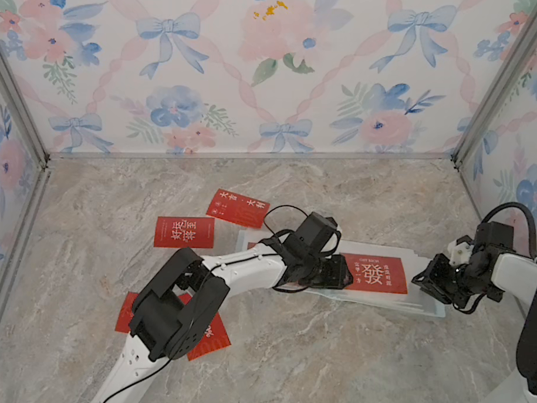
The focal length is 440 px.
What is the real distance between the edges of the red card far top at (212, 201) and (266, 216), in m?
0.142
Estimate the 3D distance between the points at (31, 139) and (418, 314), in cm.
105.4
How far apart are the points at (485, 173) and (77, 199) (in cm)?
108.1
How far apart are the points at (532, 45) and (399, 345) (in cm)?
71.9
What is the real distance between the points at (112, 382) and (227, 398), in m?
0.291
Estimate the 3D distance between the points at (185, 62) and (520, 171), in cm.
83.0
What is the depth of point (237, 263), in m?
0.652
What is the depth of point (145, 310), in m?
0.602
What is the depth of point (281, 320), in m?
0.931
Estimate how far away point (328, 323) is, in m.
0.928
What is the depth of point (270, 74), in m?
1.073
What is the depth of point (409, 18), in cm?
96.3
